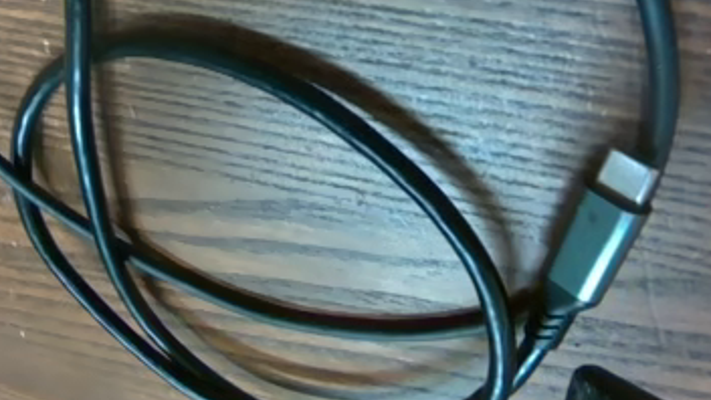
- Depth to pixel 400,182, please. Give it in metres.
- around 0.119 metres
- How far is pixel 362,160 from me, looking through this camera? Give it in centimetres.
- around 12.8 centimetres
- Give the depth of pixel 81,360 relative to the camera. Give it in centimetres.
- around 20.3 centimetres
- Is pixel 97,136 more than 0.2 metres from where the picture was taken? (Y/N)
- N
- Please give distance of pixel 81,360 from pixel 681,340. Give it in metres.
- around 0.164 metres
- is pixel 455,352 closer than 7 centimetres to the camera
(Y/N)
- N
